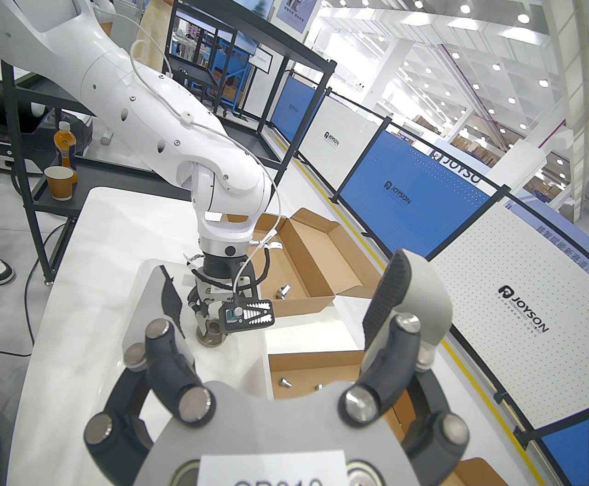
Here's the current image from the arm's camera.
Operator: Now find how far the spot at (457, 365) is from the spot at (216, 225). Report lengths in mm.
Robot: Approximately 2058 mm.
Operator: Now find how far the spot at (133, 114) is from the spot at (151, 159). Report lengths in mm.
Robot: Approximately 50 mm.
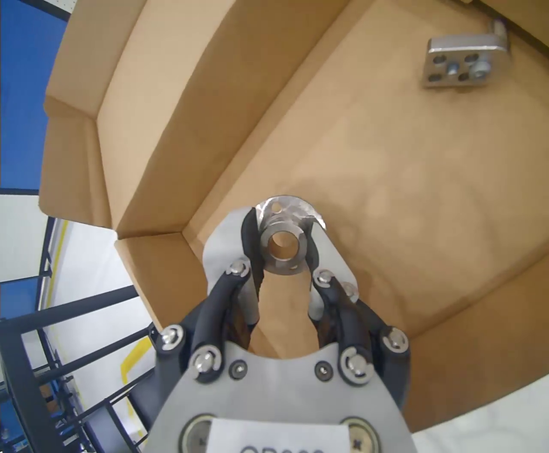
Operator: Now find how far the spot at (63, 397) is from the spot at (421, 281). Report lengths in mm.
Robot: Approximately 3366 mm.
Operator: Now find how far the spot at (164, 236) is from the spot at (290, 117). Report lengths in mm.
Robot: Approximately 151 mm.
